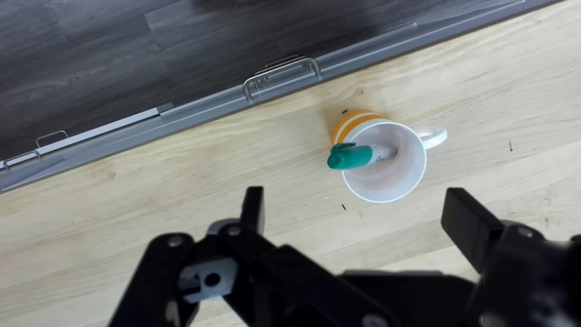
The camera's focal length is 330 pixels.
<question>How far away from the viewer does the orange-striped mug near (385, 191) sit?
a. 57.6 centimetres
b. 30.8 centimetres</question>
<answer>b.</answer>
<question>If you measured straight from the green-capped marker near (352, 157) to the orange-striped mug near (385, 191) with a ruler, what would you get?
a. 12.4 centimetres
b. 8.3 centimetres
c. 5.6 centimetres</question>
<answer>b.</answer>
<question>Work out which of the green-capped marker near (352, 157) and the spot at pixel (373, 263) is closer to the camera.
a. the green-capped marker near (352, 157)
b. the spot at pixel (373, 263)</question>
<answer>a.</answer>
<question>In the actual world, the spot at pixel (92, 291) is how far from the spot at pixel (373, 263)?
a. 19.3 centimetres
b. 35.0 centimetres
c. 10.6 centimetres</question>
<answer>b.</answer>
